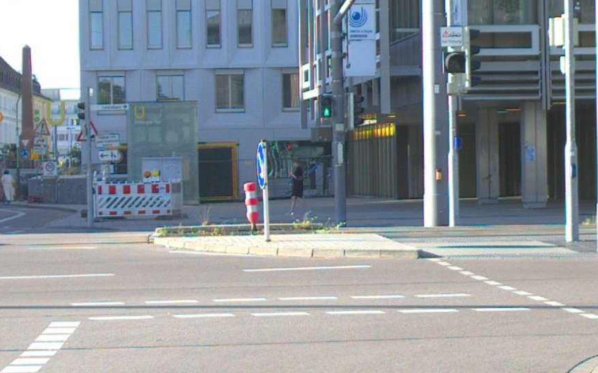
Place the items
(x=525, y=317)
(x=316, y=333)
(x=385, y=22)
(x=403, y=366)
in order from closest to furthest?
(x=403, y=366)
(x=316, y=333)
(x=525, y=317)
(x=385, y=22)

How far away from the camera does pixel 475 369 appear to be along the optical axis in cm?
1583

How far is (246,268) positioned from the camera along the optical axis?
27.0 m

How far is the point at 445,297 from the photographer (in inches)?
906

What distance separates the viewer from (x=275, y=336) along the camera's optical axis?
61.6 ft

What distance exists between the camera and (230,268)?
27.1m

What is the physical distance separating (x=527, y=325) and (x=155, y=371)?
4733 millimetres

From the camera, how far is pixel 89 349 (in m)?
17.8

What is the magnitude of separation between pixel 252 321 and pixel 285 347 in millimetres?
2391

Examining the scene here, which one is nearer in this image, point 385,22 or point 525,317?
point 525,317

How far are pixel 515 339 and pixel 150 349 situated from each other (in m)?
2.85

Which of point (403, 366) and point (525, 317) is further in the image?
point (525, 317)

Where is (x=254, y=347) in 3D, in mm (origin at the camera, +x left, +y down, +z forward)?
(338, 1220, 17910)

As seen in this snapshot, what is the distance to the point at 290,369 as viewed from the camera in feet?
52.0

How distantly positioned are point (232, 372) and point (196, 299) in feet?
23.2

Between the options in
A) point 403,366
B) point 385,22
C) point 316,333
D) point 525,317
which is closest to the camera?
point 403,366

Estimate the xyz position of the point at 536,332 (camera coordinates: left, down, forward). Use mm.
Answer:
(-1931, 1177, 19140)

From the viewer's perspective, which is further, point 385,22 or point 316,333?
point 385,22

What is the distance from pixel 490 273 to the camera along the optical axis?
85.5 ft

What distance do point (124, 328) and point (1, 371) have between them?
3858 mm

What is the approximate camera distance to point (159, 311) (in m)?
21.3

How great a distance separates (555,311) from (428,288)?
3.29 metres

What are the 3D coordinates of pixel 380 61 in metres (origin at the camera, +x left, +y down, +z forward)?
(-2.33, -3.53, 66.86)
